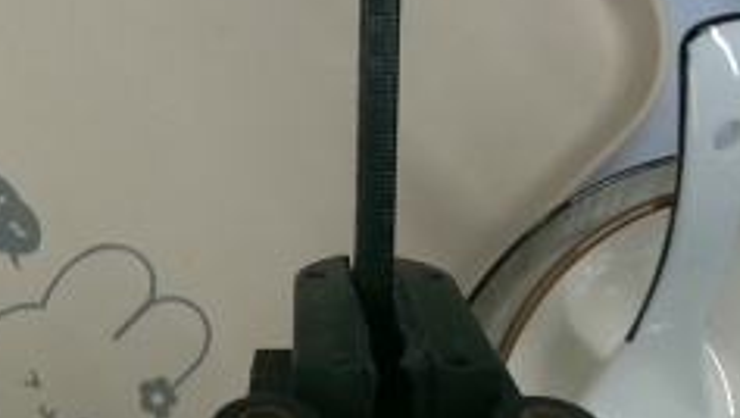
Say the depth of pixel (501, 95). Reply in plain English.
Close to 20 cm.
Which is at a greater distance from the camera, pixel (444, 325) or pixel (735, 372)? Reply in plain English.
Looks like pixel (735, 372).
Report the point-to-point distance between pixel (26, 95) and pixel (672, 282). Reply in plain English.
It comes to 17 cm.
Check: pixel (672, 282) nearer than 6 cm to camera? Yes or no?
no
Depth estimate for pixel (157, 163), please. Reply in plain English.
Close to 19 cm.
